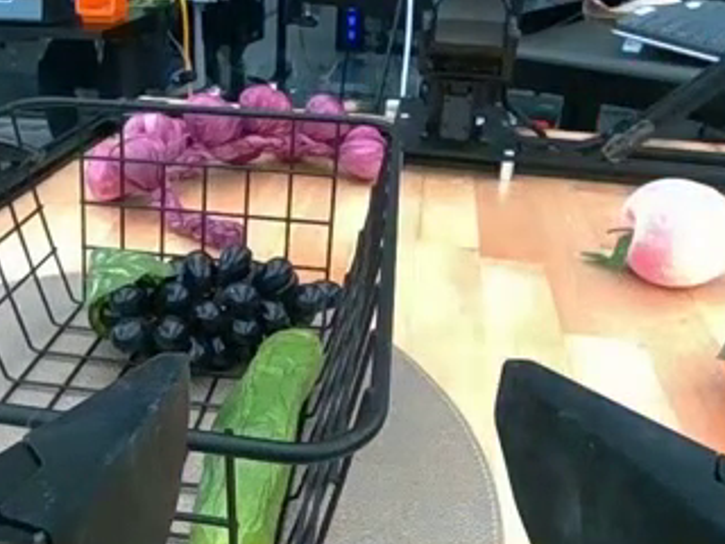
**Determine whether a 8.6 cm forward translation of the gripper moves the fingertips beyond the point level with the round grey disc at (440, 506).**
no

**Should the gripper move right or left so that it ends up closer to the green cucumber at (259, 495)?**
left

**In this photo, is the gripper on the right or the left side of the round grey disc at (440, 506)?**
left

**Would the fingertips move past the green cucumber at (259, 495) with the gripper advancing 30 cm?**
yes

